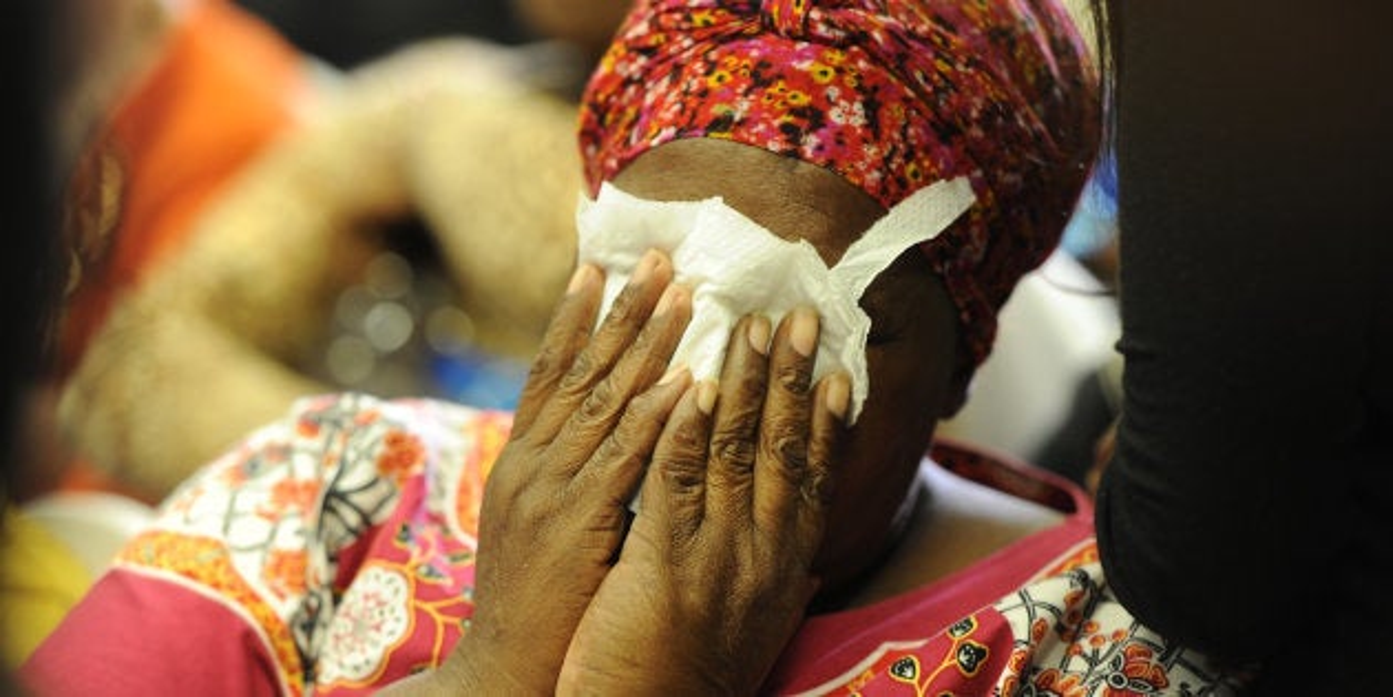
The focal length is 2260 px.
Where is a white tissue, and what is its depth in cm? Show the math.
Position in the image: (761, 271)
Edges: (580, 257), (947, 226)
Size in pixels = sqrt((947 - 580)^2 + (257 - 226)^2) = 368 px
Actual size: about 14.5 cm
Distance = focal length * actual size / size in pixels = 2260 * 14.5 / 368 = 89.0 cm
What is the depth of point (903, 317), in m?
0.932
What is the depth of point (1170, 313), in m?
0.763
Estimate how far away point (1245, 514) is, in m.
0.768
